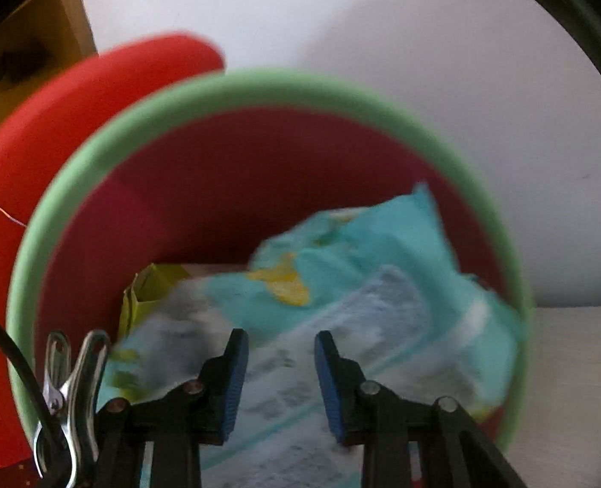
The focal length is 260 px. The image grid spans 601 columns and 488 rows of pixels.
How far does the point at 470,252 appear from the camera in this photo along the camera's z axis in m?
0.108

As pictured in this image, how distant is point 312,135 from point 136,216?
85mm

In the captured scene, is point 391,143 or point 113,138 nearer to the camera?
point 113,138

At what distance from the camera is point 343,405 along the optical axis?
69mm

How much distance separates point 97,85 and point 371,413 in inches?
6.22

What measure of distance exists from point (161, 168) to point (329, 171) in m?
0.074

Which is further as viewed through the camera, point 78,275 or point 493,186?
point 493,186

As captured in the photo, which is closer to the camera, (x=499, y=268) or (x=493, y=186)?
(x=499, y=268)

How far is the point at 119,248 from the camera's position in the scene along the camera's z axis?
104 millimetres

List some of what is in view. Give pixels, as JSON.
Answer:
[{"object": "red lid", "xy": [55, 128]}, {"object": "yellow-green wrapper", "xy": [149, 295]}]

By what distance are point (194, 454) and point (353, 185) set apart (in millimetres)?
123

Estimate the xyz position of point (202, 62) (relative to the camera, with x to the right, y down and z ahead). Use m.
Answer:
(-0.047, -0.094, 0.103)

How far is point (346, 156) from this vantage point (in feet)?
0.359

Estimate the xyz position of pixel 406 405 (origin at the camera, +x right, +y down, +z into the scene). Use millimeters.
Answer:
(35, 49, 66)

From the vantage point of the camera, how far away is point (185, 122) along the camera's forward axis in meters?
0.081

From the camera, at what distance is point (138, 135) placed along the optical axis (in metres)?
0.073

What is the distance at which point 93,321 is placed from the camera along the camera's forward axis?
101mm

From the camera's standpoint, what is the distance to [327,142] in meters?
0.105
